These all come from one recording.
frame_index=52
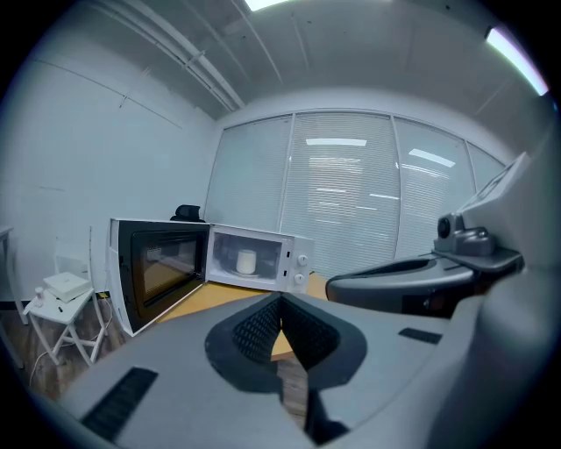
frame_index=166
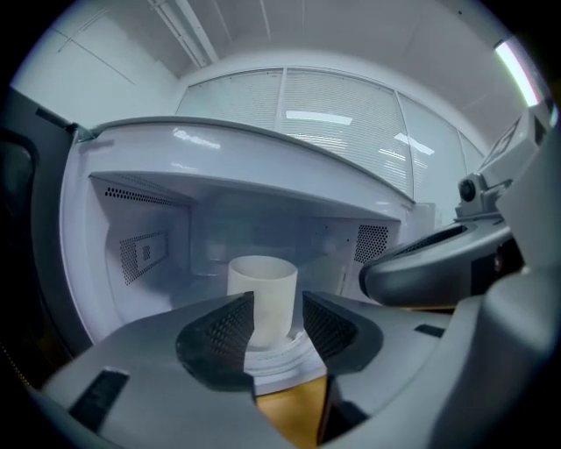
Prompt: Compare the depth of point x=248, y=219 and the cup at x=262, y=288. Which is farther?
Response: Point x=248, y=219.

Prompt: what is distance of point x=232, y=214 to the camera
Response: 0.320 metres.

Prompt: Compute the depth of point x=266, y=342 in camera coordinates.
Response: 0.123 metres.

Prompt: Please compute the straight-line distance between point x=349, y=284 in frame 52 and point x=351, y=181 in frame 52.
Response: 1.299 metres.

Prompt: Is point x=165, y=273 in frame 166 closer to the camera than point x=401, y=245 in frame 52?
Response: Yes.

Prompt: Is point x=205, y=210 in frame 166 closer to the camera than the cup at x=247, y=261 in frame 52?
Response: Yes.

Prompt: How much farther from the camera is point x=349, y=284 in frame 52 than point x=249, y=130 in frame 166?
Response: 0.028 metres.

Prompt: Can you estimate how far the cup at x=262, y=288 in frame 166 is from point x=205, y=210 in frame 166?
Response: 0.262 metres.

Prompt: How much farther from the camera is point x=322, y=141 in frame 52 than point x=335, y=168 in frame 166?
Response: 1.157 metres.

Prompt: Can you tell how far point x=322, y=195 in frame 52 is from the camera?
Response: 1.224 metres.

